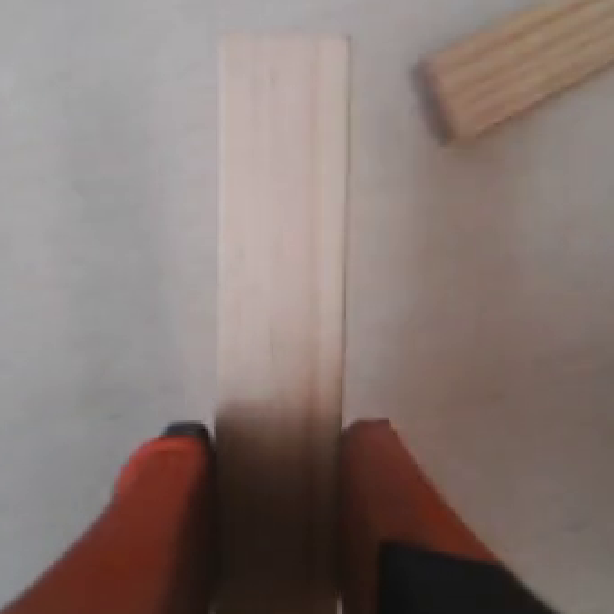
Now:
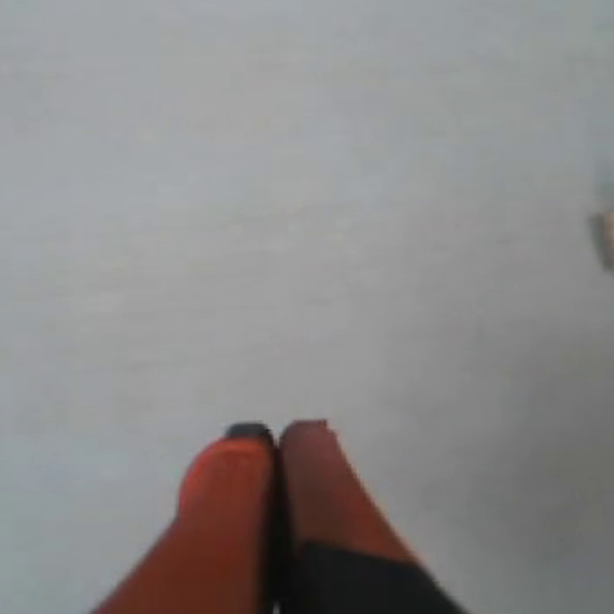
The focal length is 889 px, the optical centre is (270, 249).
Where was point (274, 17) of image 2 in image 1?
out of view
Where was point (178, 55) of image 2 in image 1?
out of view
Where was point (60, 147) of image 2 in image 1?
out of view
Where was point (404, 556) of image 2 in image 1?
on the gripper
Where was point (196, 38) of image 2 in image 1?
out of view
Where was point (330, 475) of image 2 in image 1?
on the gripper
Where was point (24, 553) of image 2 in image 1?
out of view
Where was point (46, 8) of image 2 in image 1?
out of view
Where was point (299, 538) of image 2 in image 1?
on the gripper
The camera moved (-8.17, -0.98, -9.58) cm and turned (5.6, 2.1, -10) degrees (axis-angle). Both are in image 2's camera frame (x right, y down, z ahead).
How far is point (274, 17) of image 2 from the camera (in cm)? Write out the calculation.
Match in image 1: out of view, so can't triangulate
Estimated depth ≈ 26.0 cm
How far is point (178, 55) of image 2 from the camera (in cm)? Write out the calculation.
Match in image 1: out of view, so can't triangulate
Estimated depth ≈ 25.1 cm
